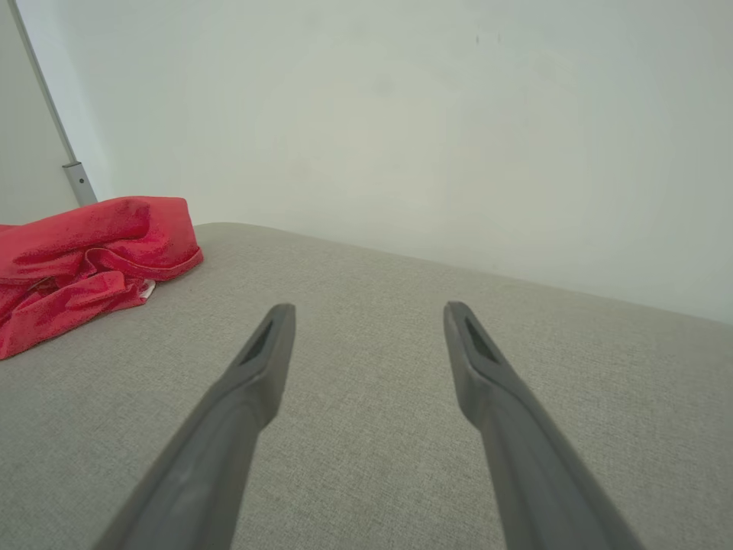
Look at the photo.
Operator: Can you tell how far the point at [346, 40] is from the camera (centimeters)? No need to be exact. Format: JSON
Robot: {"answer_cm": 54}
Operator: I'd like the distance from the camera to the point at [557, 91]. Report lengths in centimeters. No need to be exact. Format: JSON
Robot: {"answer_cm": 44}
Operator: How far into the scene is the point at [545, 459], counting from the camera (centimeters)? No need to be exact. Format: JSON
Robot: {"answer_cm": 6}
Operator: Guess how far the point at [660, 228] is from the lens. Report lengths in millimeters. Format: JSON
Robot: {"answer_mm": 448}
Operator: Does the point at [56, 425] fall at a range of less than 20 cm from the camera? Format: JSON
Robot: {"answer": false}
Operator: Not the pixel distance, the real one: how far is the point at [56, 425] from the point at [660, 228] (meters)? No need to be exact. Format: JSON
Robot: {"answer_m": 0.64}
